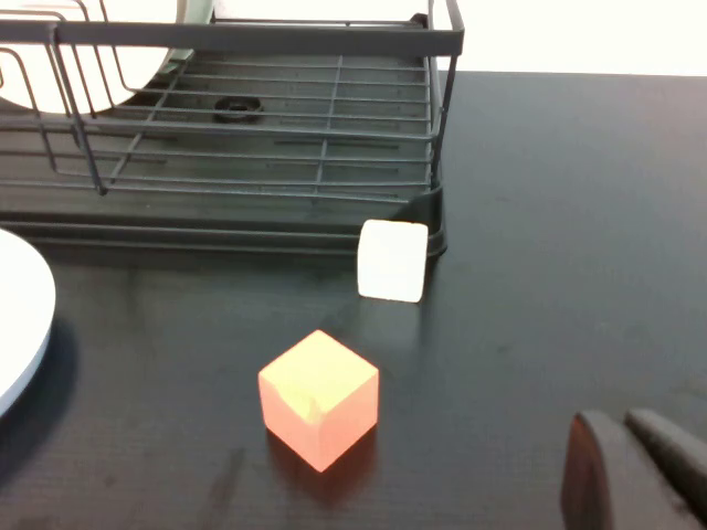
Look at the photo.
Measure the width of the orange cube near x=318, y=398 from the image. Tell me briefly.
Edge to edge, the orange cube near x=318, y=398 spans 5 cm.
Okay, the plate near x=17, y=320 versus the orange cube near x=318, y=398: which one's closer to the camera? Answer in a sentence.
Comparing how far the plate near x=17, y=320 and the orange cube near x=318, y=398 are from the camera, the nearer is the orange cube.
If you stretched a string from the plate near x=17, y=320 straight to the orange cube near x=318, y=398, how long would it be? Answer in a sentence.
The actual distance between the plate near x=17, y=320 and the orange cube near x=318, y=398 is close to 17 cm.
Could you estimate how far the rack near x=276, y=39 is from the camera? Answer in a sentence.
Relative to the camera, the rack near x=276, y=39 sits at a depth of 34 cm.
